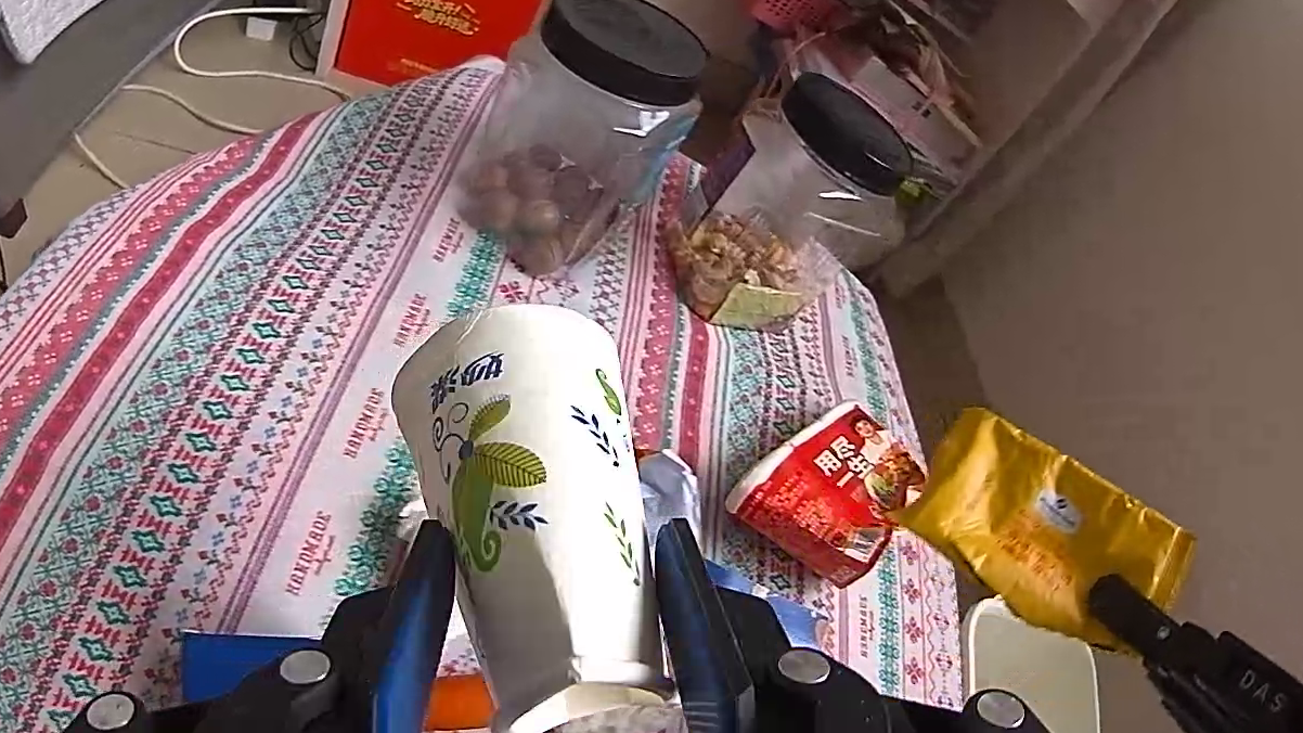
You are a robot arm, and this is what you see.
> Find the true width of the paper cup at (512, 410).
3.3 centimeters
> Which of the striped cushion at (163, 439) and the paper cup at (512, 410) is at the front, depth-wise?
The paper cup
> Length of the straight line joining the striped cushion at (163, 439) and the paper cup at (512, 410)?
23.2 centimeters
